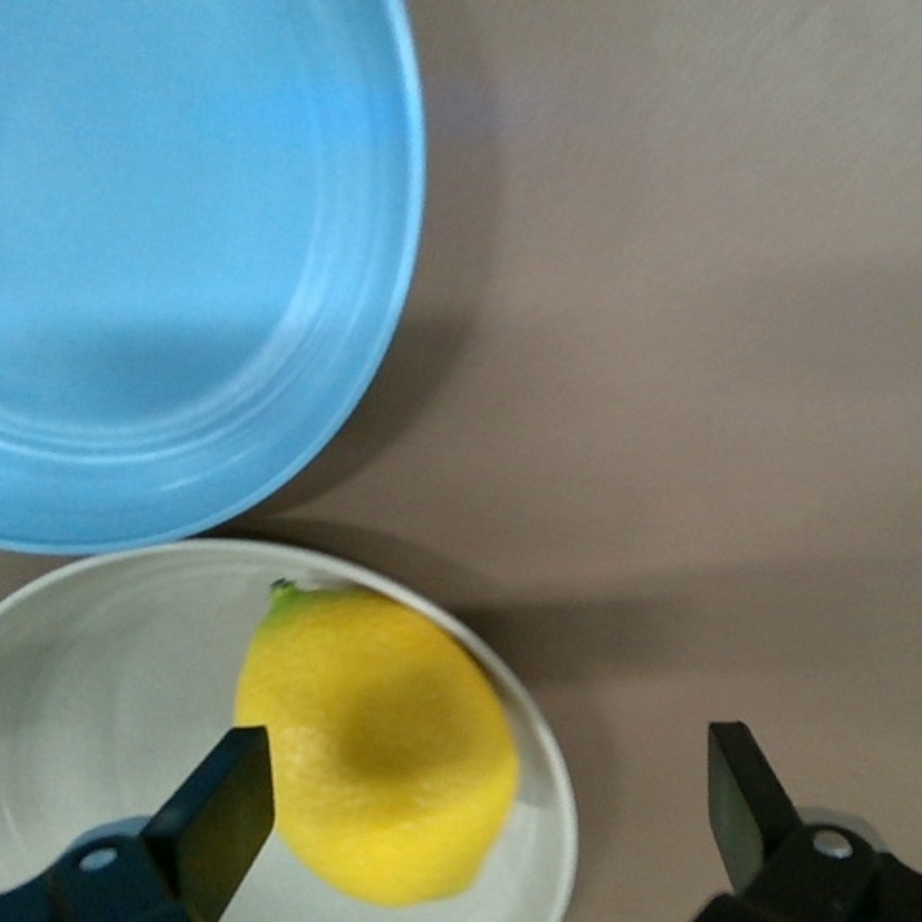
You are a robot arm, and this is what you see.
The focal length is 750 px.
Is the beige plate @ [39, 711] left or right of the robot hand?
Going by the photo, left.

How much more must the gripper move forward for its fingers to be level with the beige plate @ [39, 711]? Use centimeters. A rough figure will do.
Something like 6 cm.

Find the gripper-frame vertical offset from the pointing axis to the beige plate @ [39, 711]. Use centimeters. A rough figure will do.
You'd move 2 cm down.

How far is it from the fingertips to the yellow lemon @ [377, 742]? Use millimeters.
Something like 31 mm.

